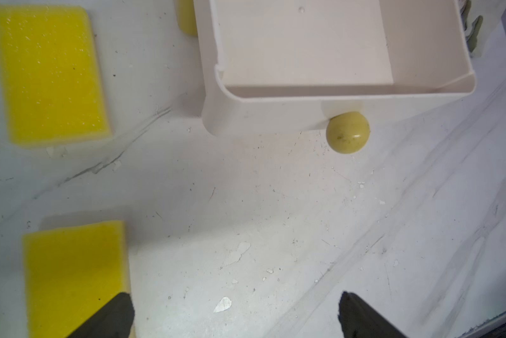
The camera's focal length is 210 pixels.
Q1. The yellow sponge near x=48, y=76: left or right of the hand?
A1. Pretty sure it's left.

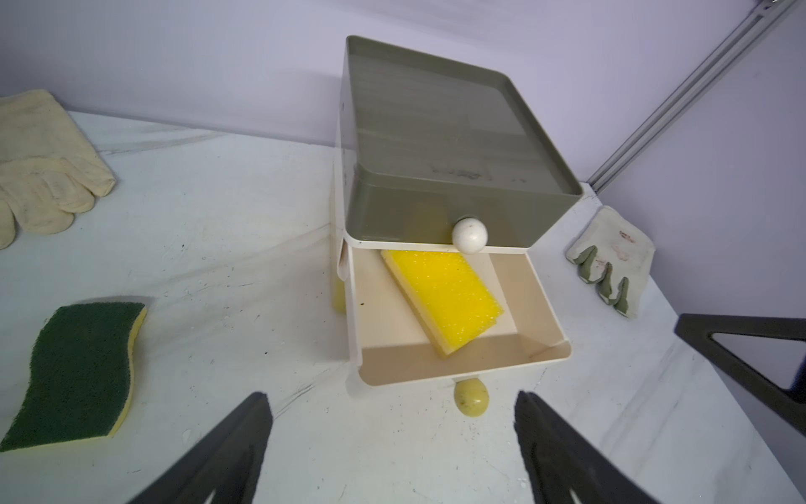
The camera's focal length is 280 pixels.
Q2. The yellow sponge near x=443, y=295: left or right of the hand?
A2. Pretty sure it's right.

